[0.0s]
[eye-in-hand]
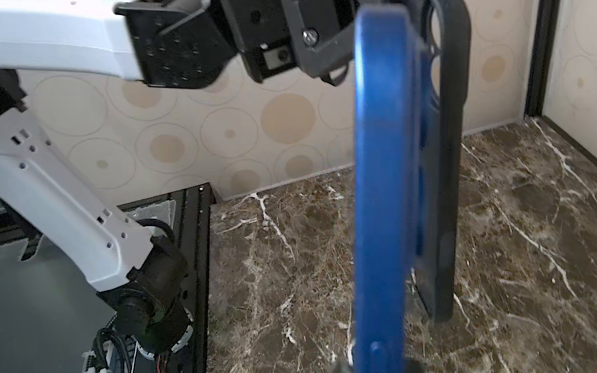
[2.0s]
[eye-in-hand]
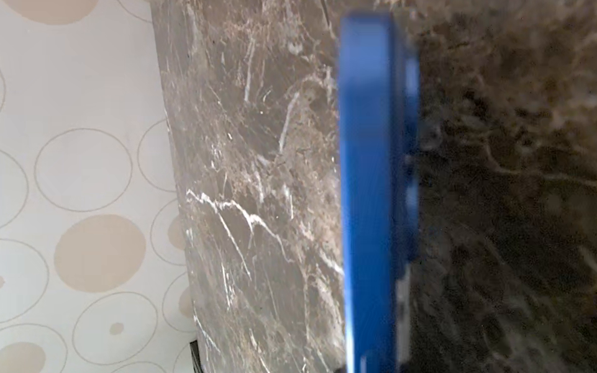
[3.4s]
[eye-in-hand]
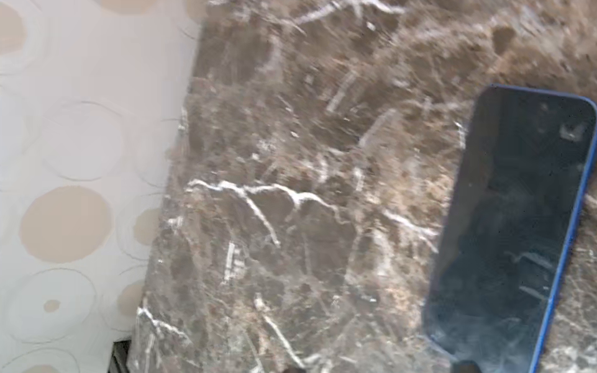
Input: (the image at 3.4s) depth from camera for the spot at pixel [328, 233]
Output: 13.4 in
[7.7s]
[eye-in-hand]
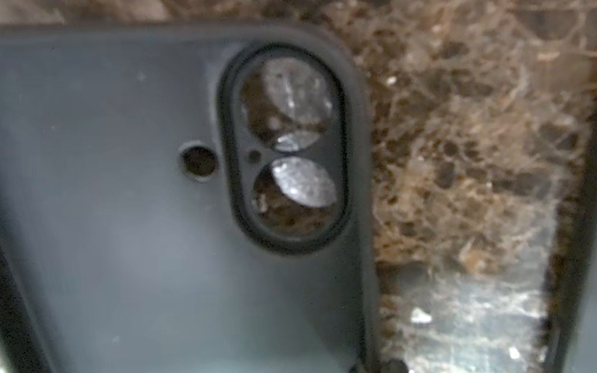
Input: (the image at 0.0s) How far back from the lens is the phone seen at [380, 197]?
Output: 2.3 in
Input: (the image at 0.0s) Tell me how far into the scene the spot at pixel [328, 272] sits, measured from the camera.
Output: 25.7 in
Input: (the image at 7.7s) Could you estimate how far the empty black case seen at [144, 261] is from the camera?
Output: 4.1 in
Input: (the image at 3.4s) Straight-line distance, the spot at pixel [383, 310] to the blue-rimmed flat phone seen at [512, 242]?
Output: 4.3 in
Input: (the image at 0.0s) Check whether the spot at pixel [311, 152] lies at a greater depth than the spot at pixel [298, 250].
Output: yes
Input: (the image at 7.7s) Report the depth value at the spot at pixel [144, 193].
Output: 3.8 in
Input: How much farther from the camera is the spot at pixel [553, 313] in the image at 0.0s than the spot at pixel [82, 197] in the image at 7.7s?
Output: 16.3 in
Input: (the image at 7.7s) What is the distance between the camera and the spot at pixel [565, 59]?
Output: 2.6 in
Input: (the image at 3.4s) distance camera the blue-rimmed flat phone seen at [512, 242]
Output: 8.1 in
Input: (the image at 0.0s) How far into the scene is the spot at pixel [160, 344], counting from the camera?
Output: 23.0 in
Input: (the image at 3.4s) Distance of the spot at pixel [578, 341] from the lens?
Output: 7.2 in
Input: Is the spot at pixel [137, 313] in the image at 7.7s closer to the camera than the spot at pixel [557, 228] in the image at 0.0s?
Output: yes
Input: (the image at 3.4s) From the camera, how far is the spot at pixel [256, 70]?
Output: 18.4 in
